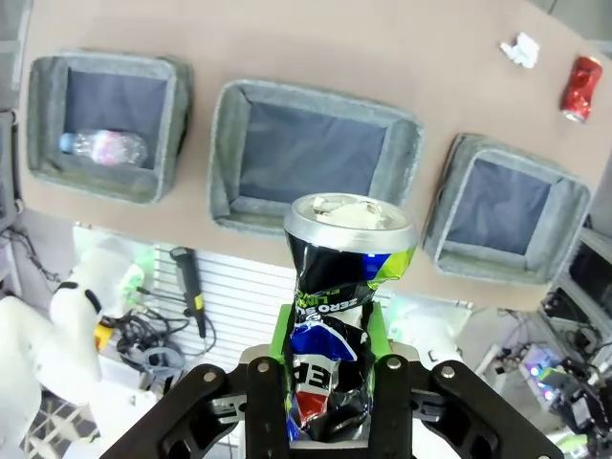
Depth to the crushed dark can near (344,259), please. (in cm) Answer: 11.6 centimetres
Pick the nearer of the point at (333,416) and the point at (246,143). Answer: The point at (333,416)
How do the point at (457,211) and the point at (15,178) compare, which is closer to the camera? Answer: The point at (457,211)
